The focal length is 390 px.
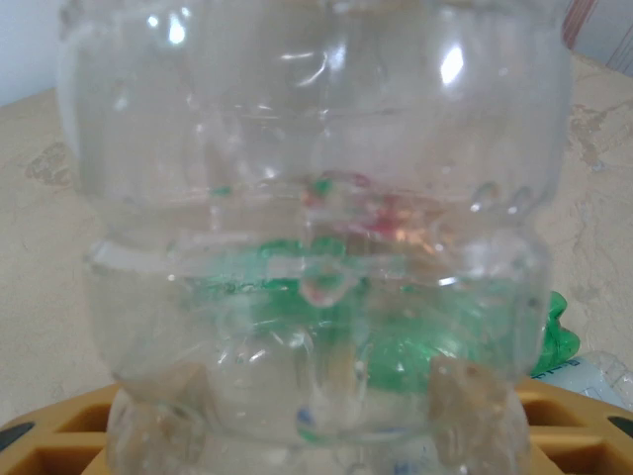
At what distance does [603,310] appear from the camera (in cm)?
30.4

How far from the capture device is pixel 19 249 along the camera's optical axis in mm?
351

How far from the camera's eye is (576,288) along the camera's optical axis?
31.6 cm

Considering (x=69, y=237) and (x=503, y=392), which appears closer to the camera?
(x=503, y=392)

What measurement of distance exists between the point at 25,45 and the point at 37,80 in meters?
0.04

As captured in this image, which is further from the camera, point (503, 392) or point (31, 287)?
point (31, 287)

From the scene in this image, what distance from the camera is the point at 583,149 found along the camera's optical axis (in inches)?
16.09

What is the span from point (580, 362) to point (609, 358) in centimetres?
1.9

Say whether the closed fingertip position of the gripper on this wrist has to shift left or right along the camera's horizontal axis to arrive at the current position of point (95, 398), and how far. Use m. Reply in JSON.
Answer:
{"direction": "left", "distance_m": 0.043}

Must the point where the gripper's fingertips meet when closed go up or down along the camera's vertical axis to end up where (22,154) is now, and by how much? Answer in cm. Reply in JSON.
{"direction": "up", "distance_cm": 12.4}

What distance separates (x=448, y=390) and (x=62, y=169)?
457mm

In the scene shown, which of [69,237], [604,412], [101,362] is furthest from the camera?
[69,237]

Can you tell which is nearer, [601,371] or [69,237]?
[601,371]

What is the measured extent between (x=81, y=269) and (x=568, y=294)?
41.5 centimetres

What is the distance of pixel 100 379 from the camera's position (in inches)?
11.14

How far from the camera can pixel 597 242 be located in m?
0.34

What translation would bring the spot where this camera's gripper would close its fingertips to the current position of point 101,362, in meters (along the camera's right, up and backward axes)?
(-0.161, -0.063, -0.196)

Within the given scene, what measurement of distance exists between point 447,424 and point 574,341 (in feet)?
0.71

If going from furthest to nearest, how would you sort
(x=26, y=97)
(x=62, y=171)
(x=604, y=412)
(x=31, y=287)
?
(x=26, y=97)
(x=62, y=171)
(x=31, y=287)
(x=604, y=412)

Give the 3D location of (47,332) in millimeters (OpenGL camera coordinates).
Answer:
(-212, -78, -305)

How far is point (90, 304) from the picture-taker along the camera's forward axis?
1.039 ft

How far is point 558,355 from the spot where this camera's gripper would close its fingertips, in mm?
216

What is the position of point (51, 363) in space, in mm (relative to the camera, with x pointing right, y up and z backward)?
(-199, -98, -291)

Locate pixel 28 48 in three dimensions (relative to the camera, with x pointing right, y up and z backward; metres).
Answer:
(-0.356, 0.232, -0.477)

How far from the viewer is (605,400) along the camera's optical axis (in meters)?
0.22

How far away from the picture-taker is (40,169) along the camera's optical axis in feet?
1.35

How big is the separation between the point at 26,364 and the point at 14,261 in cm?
10.5
